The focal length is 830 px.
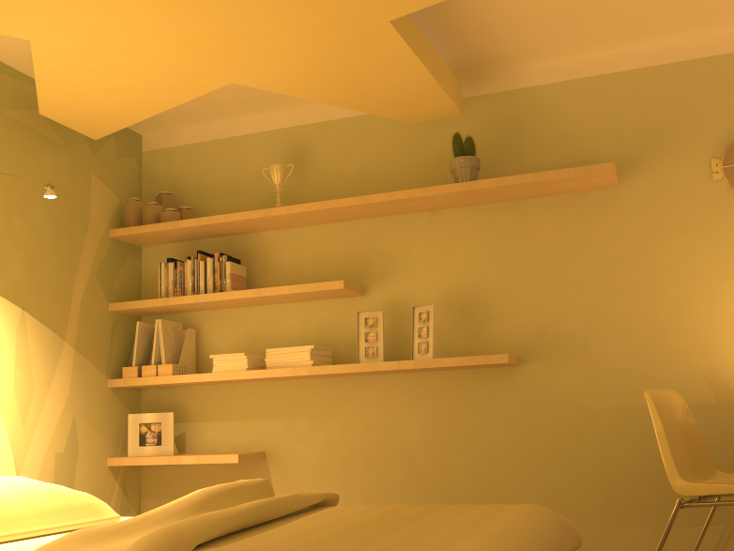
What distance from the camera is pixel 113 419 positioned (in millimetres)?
4326

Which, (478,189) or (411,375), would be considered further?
(411,375)

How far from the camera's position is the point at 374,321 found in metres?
4.04

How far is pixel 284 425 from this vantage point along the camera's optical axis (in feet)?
14.0

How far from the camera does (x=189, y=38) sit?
3114mm

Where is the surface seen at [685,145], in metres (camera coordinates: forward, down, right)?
(3.83, -0.59, 1.46)

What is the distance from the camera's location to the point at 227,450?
436cm

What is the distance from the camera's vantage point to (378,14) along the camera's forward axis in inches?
118

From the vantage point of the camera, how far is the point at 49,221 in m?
4.00

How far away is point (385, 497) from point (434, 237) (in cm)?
130

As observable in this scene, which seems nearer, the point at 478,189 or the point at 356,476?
the point at 478,189

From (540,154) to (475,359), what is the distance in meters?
1.09

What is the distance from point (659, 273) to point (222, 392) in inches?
89.6

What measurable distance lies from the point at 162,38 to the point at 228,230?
1.46 m

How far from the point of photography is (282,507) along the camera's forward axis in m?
2.55

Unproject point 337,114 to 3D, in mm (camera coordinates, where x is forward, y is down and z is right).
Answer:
(4442, -857, -158)

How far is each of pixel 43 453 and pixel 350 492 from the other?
57.5 inches

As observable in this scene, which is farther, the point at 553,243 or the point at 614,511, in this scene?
the point at 553,243

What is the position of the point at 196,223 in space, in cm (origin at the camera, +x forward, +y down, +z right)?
(428, -27, -88)

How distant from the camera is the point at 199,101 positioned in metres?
4.38

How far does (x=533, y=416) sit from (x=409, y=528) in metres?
1.75
